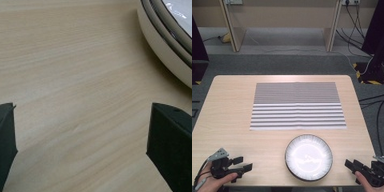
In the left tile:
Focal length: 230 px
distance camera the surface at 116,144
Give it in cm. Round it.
17 cm
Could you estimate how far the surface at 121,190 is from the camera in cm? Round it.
15 cm
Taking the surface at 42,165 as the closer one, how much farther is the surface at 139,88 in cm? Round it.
9 cm
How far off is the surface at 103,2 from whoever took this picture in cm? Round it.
27 cm
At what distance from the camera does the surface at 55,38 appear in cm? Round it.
20 cm
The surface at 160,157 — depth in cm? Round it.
9 cm
